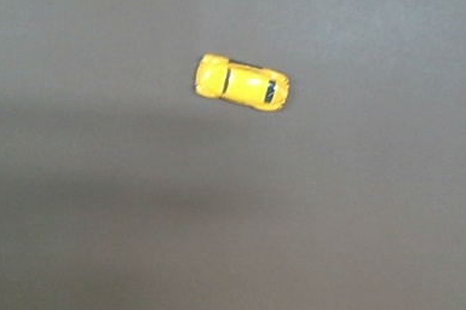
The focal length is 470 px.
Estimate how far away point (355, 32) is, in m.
0.535
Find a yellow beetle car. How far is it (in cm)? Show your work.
Pixel: (260, 89)
Endpoints: (196, 72), (287, 94)
Size in pixels = √((287 - 196)² + (94 - 72)²) = 94 px
Actual size ≈ 10.4 cm
Depth = focal length × actual size / size in pixels = 470 × 10.4 / 94 = 52.0 cm
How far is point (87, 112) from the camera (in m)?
0.556
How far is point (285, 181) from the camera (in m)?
0.571
